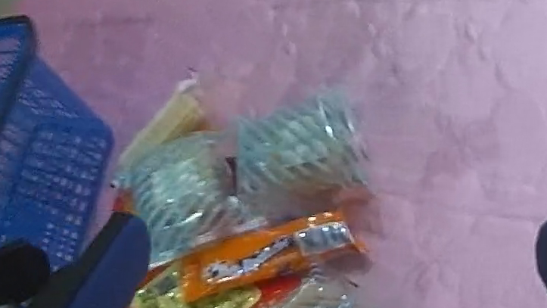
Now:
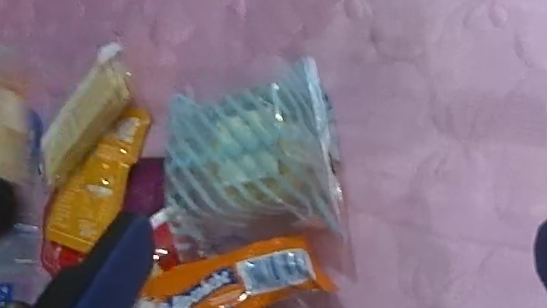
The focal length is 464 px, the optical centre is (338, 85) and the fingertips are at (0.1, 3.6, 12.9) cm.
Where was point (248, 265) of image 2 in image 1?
[301, 234]
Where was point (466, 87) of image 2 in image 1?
[463, 104]
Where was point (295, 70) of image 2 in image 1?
[335, 93]
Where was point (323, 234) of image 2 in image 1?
[358, 206]
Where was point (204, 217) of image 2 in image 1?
[263, 201]
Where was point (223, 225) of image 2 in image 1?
[279, 206]
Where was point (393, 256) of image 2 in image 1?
[411, 226]
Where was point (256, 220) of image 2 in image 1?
[304, 201]
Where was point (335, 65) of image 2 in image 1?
[365, 90]
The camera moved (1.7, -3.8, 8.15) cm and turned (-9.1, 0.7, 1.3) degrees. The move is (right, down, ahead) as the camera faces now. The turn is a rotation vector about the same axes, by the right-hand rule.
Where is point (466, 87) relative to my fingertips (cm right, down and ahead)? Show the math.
Match in image 1: (463, 104)
Lens distortion: small
Without the rotation = (463, 104) rotated by (9.1, -0.7, -1.3) degrees = (457, 27)
Shift in y = 27 - 87 = -60 px
Pixels from centre = 27 - 85 = -58 px
Depth = (focal length · move down - pixels from centre · move ahead) / shift = (464 · (-3.8) - (-58) · 8.15) / (-60) = (-1763.2 - (-472.7)) / (-60) = -1290.5 / (-60) = 21.5 cm
Right of the camera ≈ 6.1 cm
Down from the camera ≈ 0.1 cm
From the fingertips = (right, down, depth) - fingertips = (6.1, 0.1, 21.5) - (0.1, 3.6, 12.9) = (6.0, -3.5, 8.6) cm
Between the fingers? no
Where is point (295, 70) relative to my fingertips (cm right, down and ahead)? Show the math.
Match in image 1: (335, 93)
Lens distortion: small
Without the rotation = (335, 93) rotated by (9.1, -0.7, -1.3) degrees = (329, 19)
Shift in y = 19 - 70 = -51 px
Pixels from centre = 19 - 85 = -66 px
Depth = (focal length · move down - pixels from centre · move ahead) / shift = (464 · (-3.8) - (-66) · 8.15) / (-51) = (-1763.2 - (-537.9)) / (-51) = -1225.3 / (-51) = 24.0 cm
Right of the camera = (x - centre x) · depth / focal length = (295 - 338) · 24.0 / 464 = -2.2 cm
Down from the camera = (y - centre y) · depth / focal length = (70 - 85) · 24.0 / 464 = -0.8 cm
From the fingertips = (right, down, depth) - fingertips = (-2.2, -0.8, 24.0) - (0.1, 3.6, 12.9) = (-2.3, -4.4, 11.1) cm
Between the fingers? no
